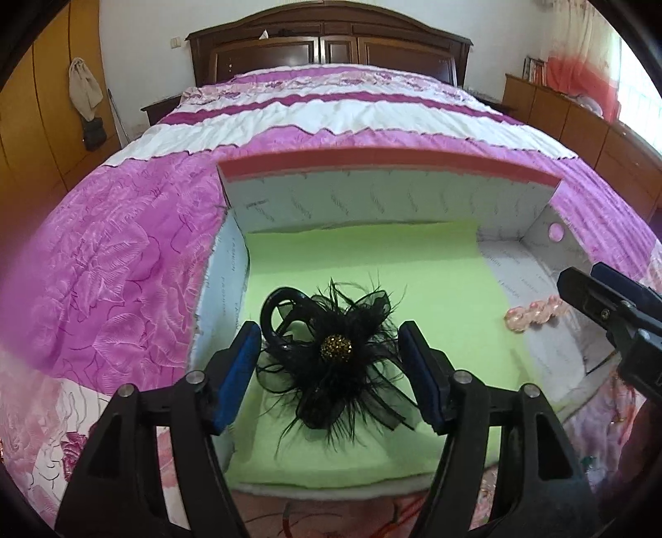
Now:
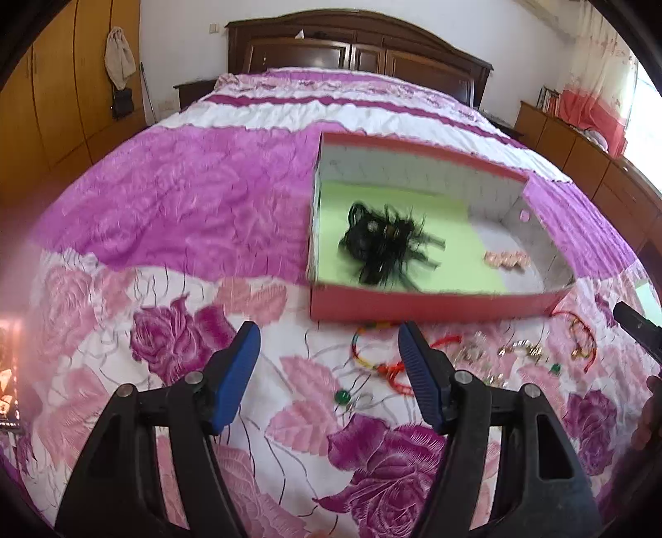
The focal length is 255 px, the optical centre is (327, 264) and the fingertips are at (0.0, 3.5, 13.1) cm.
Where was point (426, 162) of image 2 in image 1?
[407, 176]
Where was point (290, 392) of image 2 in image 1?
out of view
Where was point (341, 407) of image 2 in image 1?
out of view
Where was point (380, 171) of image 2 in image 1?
[331, 203]
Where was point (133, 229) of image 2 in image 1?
[54, 324]
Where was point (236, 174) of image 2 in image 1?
[145, 234]
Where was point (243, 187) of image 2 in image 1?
[155, 252]
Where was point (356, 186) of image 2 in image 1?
[298, 232]
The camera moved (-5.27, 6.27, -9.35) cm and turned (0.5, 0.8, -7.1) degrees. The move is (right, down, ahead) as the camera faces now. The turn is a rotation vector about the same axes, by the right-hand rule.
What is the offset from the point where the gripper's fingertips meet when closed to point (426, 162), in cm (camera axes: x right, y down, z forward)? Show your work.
Match in image 1: (407, 176)
Lens distortion: too large to triangulate
Depth ≈ 24.7 cm
Right of the camera ≈ 10.9 cm
Down from the camera ≈ -11.1 cm
Offset = (right, down, depth) - fingertips = (10.9, -11.1, 24.7) - (0.0, 3.5, 13.1) = (10.9, -14.6, 11.6) cm
Would the fingertips close on that exact spot? no
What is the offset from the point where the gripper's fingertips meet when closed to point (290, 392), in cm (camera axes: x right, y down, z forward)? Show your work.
Match in image 1: out of view, so can't triangulate
Depth ≈ 13.9 cm
Right of the camera ≈ -2.2 cm
Down from the camera ≈ 7.7 cm
Offset = (right, down, depth) - fingertips = (-2.2, 7.7, 13.9) - (0.0, 3.5, 13.1) = (-2.2, 4.2, 0.8) cm
Would the fingertips close on that exact spot? no
